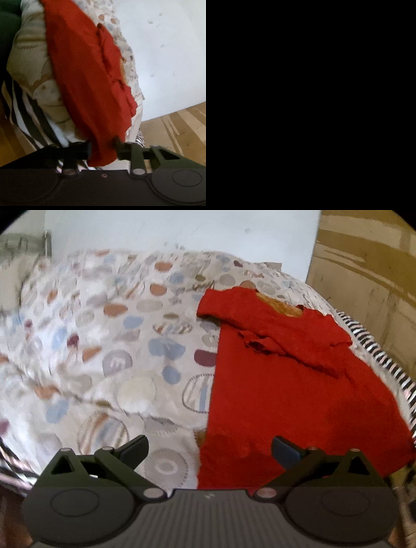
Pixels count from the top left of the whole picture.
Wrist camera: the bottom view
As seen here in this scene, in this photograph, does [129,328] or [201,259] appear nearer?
[129,328]

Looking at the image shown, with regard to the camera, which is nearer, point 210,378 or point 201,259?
point 210,378

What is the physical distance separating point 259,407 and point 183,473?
4.92 inches

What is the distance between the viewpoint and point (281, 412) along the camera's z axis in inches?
9.54

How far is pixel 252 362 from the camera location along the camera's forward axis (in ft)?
1.022

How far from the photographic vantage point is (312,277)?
1.263 metres

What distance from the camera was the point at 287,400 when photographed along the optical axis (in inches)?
10.19

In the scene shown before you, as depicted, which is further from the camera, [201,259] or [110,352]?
[201,259]

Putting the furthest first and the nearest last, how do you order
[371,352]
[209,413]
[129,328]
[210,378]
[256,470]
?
[371,352]
[129,328]
[210,378]
[209,413]
[256,470]

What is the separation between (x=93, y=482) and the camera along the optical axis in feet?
0.192

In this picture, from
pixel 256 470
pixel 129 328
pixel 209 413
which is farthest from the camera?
pixel 129 328

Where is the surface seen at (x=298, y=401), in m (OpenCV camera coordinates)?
(0.127, 0.015, 0.260)

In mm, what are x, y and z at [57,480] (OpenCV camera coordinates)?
(-62, 36, 53)

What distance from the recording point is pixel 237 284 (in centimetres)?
57.9

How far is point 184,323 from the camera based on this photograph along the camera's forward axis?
0.402 meters

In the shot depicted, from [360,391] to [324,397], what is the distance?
3.94 inches

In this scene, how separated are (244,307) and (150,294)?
0.264 meters

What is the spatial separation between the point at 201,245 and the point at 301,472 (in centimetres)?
158.0

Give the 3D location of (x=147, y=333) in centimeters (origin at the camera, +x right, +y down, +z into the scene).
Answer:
(-12.5, -11.3, 35.6)

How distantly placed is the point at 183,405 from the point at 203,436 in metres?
0.055

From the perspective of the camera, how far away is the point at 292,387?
27.9 cm

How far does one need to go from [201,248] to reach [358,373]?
1407 mm

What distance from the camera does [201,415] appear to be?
0.254 m
